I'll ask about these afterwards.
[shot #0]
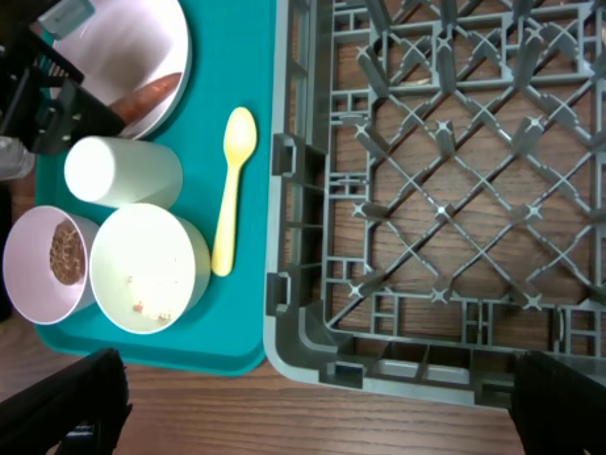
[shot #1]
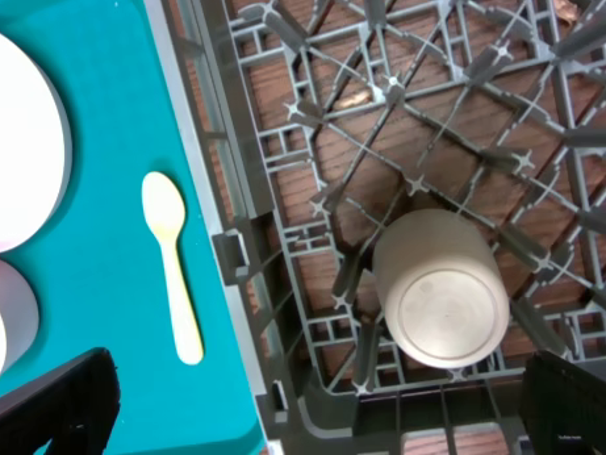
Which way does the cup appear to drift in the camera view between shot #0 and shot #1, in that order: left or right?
right

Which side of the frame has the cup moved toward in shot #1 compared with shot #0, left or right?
right

